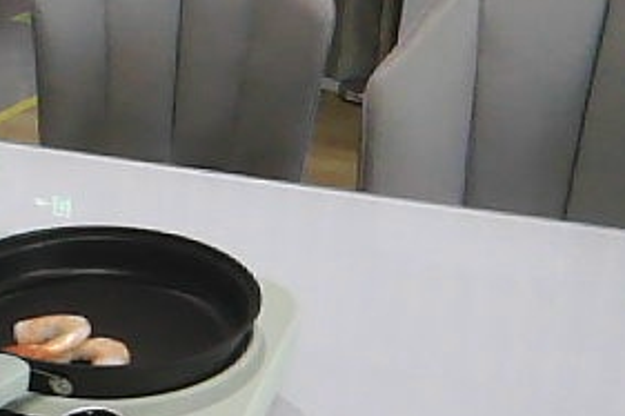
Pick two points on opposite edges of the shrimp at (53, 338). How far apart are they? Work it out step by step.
True size: about 3.5 cm
Endpoints: (16, 338), (85, 338)
Apparent size = 85 - 16 = 69 px
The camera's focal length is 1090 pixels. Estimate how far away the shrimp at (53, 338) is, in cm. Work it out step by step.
Depth = focal length * true size / apparent size = 1090 * 3.5 / 69 = 55.3 cm
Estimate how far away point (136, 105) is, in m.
1.842
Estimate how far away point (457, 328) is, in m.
0.696
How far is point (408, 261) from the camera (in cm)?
79.1
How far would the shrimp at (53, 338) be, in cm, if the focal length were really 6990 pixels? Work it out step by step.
Depth = focal length * true size / apparent size = 6990 * 3.5 / 69 = 354.6 cm
